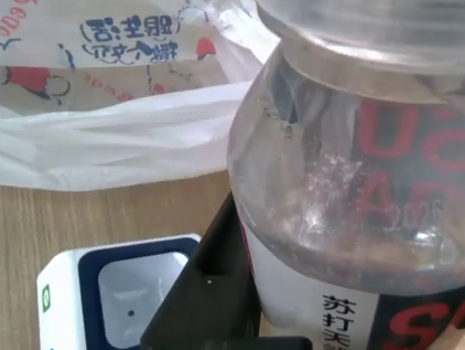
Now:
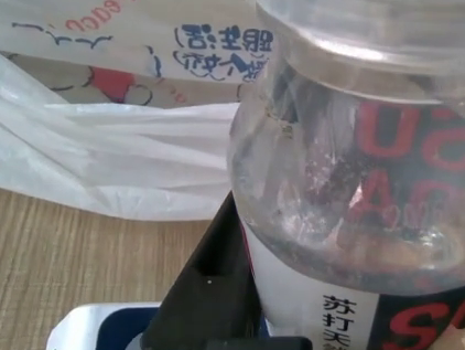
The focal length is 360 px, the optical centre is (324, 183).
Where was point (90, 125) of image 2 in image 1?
[37, 128]
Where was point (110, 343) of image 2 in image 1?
[87, 273]
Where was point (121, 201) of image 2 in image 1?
[68, 179]
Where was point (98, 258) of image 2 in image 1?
[58, 224]
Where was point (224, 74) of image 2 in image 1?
[132, 59]
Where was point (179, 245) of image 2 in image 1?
[120, 206]
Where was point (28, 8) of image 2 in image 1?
out of view
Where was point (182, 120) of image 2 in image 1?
[107, 117]
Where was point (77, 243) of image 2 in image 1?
[38, 215]
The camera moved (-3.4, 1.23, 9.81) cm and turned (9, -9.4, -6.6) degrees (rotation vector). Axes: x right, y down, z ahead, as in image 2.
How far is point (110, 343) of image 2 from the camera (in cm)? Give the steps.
In image 1: (87, 273)
Lens distortion: small
Without the rotation = (87, 273) rotated by (-9, 9.4, 6.6) degrees = (145, 301)
Disparity in y = 301 - 343 = -42 px
Pixels from centre = 301 - 183 = 118 px
Depth = (focal length * move down - pixels from centre * move ahead) / disparity = (360 * 1.23 - 118 * 9.81) / (-42) = (442.8 - 1157.58) / (-42) = -714.78 / (-42) = 17.0 cm
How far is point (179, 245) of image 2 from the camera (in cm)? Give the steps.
In image 1: (120, 206)
Lens distortion: small
Without the rotation = (120, 206) rotated by (-9, 9.4, 6.6) degrees = (185, 241)
Disparity in x = 185 - 179 = 6 px, too small to triangulate
Estimated depth ~ 26.2 cm
